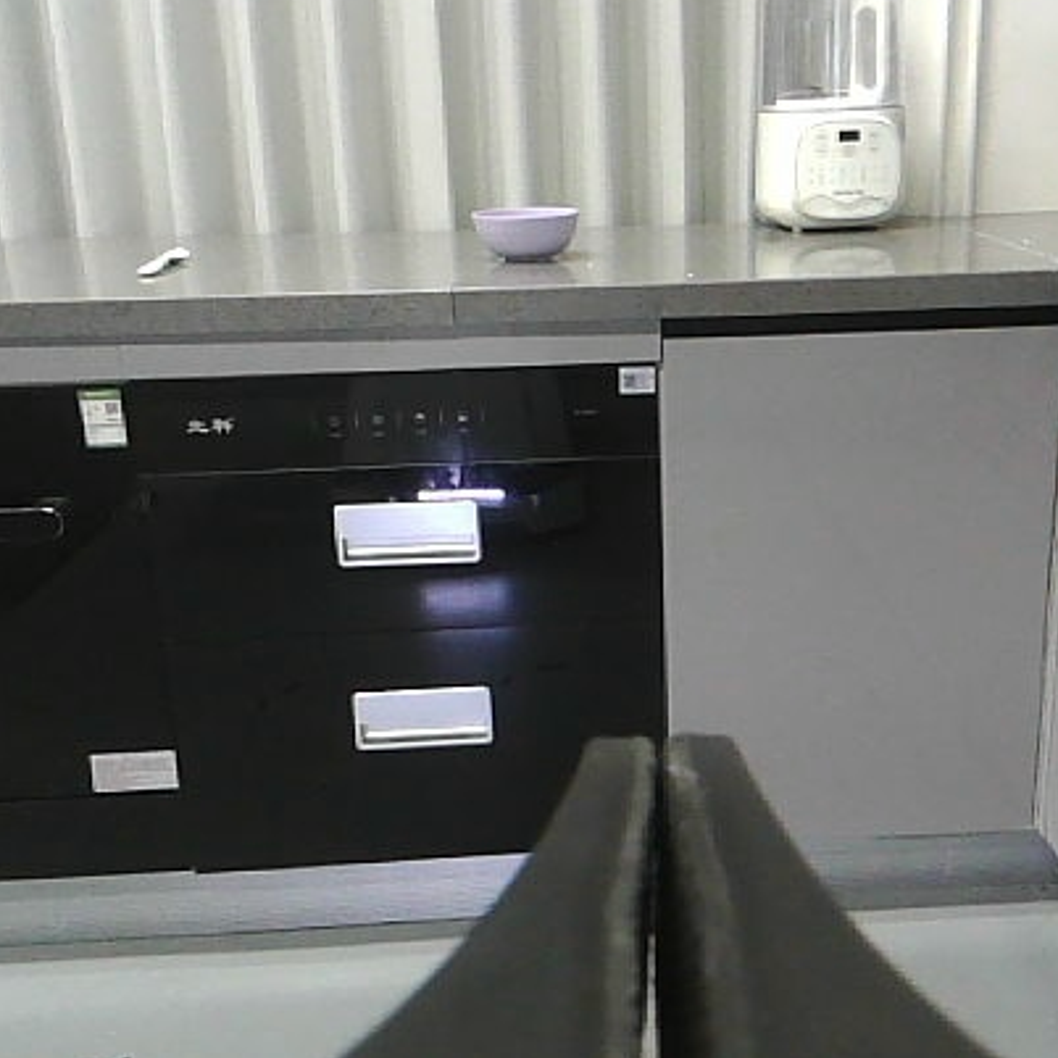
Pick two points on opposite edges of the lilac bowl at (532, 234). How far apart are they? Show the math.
Real size ≈ 12.0 cm
Opposite edges: (477, 234), (575, 234)
Size in the image = 575 - 477 = 98 px
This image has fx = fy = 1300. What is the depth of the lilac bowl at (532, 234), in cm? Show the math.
Distance from the camera = focal length * real size / size in the image = 1300 * 12.0 / 98 = 159.2 cm
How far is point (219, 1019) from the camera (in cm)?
155.1
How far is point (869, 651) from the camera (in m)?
1.609
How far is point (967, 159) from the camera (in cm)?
202.9
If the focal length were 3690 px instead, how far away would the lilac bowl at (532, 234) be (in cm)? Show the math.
Distance from the camera = focal length * real size / size in the image = 3690 * 12.0 / 98 = 451.8 cm
